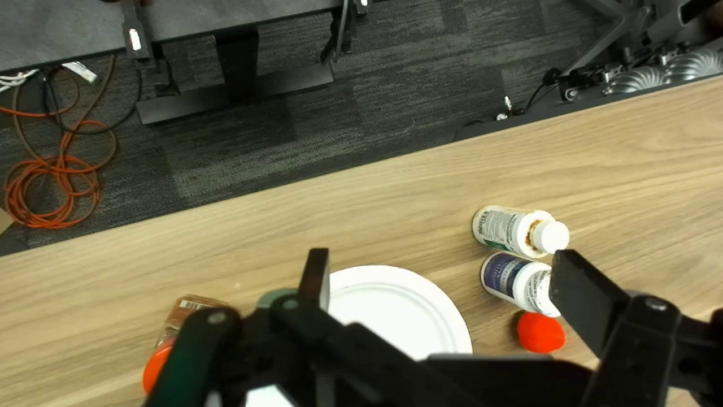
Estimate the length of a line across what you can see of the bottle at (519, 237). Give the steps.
True size ~ 3.8 cm
Opposite edges: (518, 253), (523, 210)
Size in the image = sqrt((523 - 518)**2 + (253 - 210)**2) = 43 px
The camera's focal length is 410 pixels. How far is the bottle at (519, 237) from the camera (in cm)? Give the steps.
Depth = focal length * true size / size in the image = 410 * 3.8 / 43 = 36.2 cm
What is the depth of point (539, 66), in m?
1.652
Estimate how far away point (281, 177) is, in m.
1.429
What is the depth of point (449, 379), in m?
0.085
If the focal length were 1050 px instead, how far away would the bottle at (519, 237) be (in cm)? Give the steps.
Depth = focal length * true size / size in the image = 1050 * 3.8 / 43 = 92.8 cm
